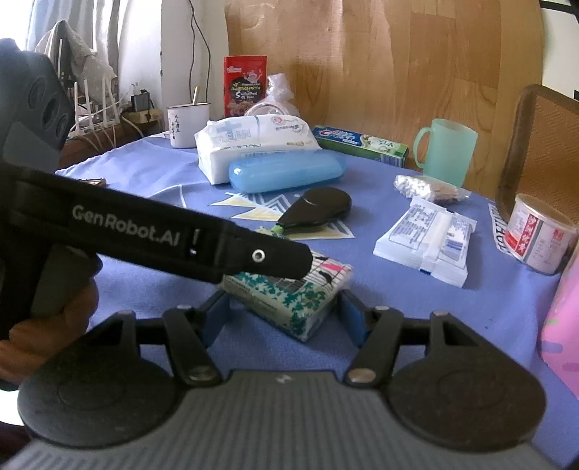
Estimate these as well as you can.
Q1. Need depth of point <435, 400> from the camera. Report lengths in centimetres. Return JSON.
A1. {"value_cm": 4.2}

